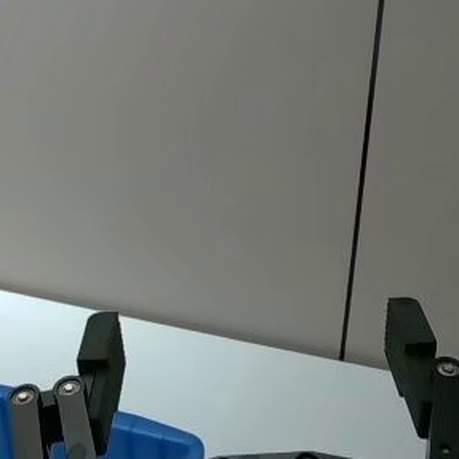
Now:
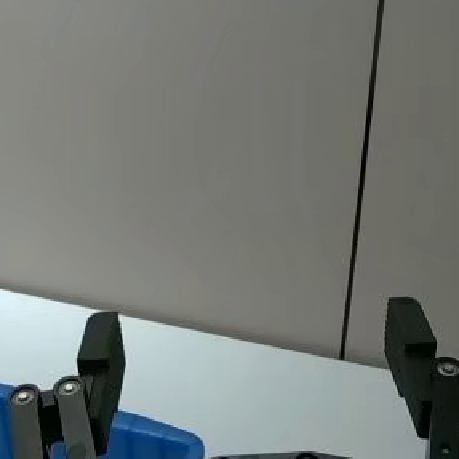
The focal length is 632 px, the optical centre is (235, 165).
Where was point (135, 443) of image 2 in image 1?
[135, 444]
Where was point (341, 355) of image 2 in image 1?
[341, 356]
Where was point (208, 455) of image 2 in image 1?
[208, 455]
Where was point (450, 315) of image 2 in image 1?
[450, 316]
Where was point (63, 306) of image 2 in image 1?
[63, 307]
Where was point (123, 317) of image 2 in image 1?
[124, 317]
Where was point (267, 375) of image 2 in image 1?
[268, 376]
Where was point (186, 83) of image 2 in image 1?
[186, 84]
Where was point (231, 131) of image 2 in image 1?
[231, 132]
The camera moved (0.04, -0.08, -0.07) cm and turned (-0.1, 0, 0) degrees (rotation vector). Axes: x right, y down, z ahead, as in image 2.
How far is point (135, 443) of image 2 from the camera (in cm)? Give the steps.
Match in image 1: (135, 444)
Lens distortion: small
Without the rotation = (135, 444) rotated by (0.1, 0, 0) degrees = (135, 443)
Shift in x = 135 − 135 = 0 px, too small to triangulate
Depth ≈ 41.2 cm
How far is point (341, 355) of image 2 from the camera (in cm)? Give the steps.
Match in image 1: (341, 356)
Lens distortion: small
Without the rotation = (341, 356) rotated by (0.1, 0, 0) degrees = (341, 355)
Shift in x = 341 − 341 = 0 px, too small to triangulate
Depth ≈ 58.8 cm
